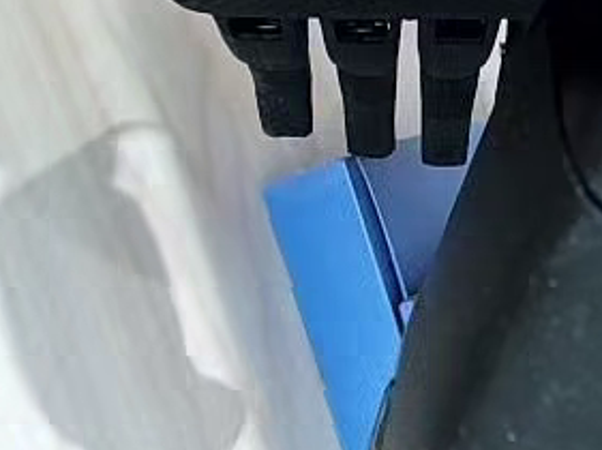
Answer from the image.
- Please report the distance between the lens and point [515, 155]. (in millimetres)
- 71 mm or so.
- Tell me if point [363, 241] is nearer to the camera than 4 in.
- No.
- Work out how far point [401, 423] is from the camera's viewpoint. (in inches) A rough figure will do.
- Roughly 4 in.
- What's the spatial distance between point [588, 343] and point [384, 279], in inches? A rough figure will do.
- I'd say 5 in.
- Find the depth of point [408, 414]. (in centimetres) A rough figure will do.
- 9 cm.
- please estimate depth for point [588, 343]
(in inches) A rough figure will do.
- Looks like 3 in.
